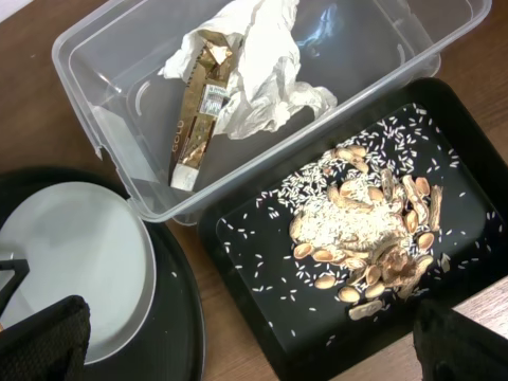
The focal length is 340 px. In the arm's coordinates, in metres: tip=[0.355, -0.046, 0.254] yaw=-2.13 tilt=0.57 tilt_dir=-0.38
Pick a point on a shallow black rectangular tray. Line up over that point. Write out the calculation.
Shallow black rectangular tray: at (314, 343)
Where the gripper would land: (280, 257)
Offset right in the image ~ 0.034 m
Offset up in the image ~ -0.084 m
Image right, in the arm's axes = (cos(yaw), sin(yaw)) = (cos(-2.13), sin(-2.13)) = (-0.531, -0.848)
Image up, in the arm's axes = (-sin(yaw), cos(yaw)) = (0.848, -0.531)
Move = offset right * image right + offset up * image up = 0.034 * (-0.531, -0.848) + (-0.084) * (0.848, -0.531) = (-0.089, 0.016) m
New position = tip + move = (0.355, -0.046) + (-0.089, 0.016) = (0.266, -0.030) m
Distance to move = sqrt((-0.089)**2 + 0.016**2) = 0.090 m
Lined up to begin with (within 0.02 m)? 0.090 >= 0.02, so no
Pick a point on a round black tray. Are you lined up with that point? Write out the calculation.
Round black tray: at (162, 355)
Where the gripper would land: (280, 257)
Offset right in the image ~ -0.121 m
Offset up in the image ~ -0.101 m
Image right, in the arm's axes = (cos(yaw), sin(yaw)) = (cos(-2.13), sin(-2.13)) = (-0.531, -0.848)
Image up, in the arm's axes = (-sin(yaw), cos(yaw)) = (0.848, -0.531)
Move = offset right * image right + offset up * image up = -0.121 * (-0.531, -0.848) + (-0.101) * (0.848, -0.531) = (-0.021, 0.156) m
New position = tip + move = (0.355, -0.046) + (-0.021, 0.156) = (0.334, 0.110) m
Distance to move = sqrt((-0.021)**2 + 0.156**2) = 0.157 m
Lined up (within 0.02 m)? 0.157 >= 0.02, so no
